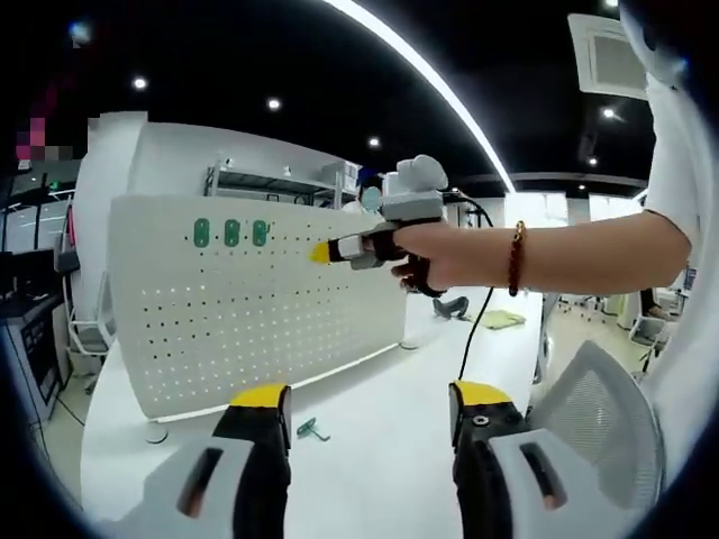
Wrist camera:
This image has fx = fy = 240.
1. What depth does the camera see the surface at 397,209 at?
It's roughly 24.6 cm from the lens.
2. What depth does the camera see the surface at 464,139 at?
It's roughly 337.9 cm from the lens.
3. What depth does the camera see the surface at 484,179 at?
It's roughly 459.7 cm from the lens.
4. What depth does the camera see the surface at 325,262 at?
It's roughly 29.9 cm from the lens.
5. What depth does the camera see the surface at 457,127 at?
It's roughly 302.4 cm from the lens.
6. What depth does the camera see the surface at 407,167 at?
It's roughly 23.3 cm from the lens.
